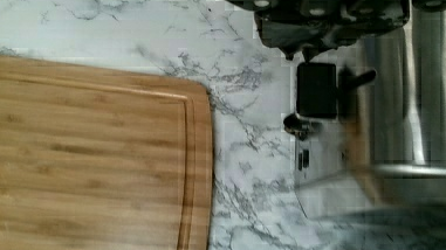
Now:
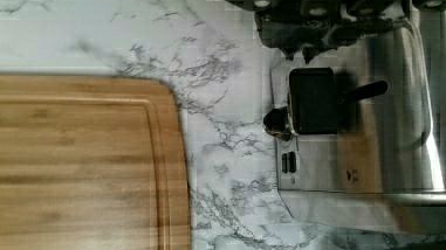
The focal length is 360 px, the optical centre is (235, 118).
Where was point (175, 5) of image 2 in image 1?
[219, 23]
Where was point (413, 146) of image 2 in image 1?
[396, 122]
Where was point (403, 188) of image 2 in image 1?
[385, 160]
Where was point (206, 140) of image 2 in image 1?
[234, 139]
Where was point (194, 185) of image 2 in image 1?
[219, 177]
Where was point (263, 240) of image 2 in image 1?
[278, 237]
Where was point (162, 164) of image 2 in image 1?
[192, 152]
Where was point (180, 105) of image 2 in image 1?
[215, 106]
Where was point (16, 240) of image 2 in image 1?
[65, 199]
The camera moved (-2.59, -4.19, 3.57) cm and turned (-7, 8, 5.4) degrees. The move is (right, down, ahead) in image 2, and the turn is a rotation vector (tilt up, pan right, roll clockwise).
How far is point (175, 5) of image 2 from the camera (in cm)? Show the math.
In image 1: (219, 23)
Lens distortion: small
Corrected for the turn = (219, 23) rotated by (7, -8, -5.4) degrees = (155, -24)
Disparity in y = -24 - 5 = -29 px
Pixels from centre = -24 - 118 = -142 px
Depth = (focal length · move down - pixels from centre · move ahead) / disparity = (360 · (-4.19) - (-142) · 3.57) / (-29) = (-1508.4 - (-506.94)) / (-29) = -1001.46 / (-29) = 34.5 cm
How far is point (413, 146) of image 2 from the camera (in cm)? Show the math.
In image 1: (396, 122)
Lens distortion: small
Corrected for the turn = (396, 122) rotated by (7, -8, -5.4) degrees = (338, 66)
Disparity in y = 66 - 146 = -80 px
Pixels from centre = 66 - 118 = -52 px
Depth = (focal length · move down - pixels from centre · move ahead) / disparity = (360 · (-4.19) - (-52) · 3.57) / (-80) = (-1508.4 - (-185.64)) / (-80) = -1322.76 / (-80) = 16.5 cm
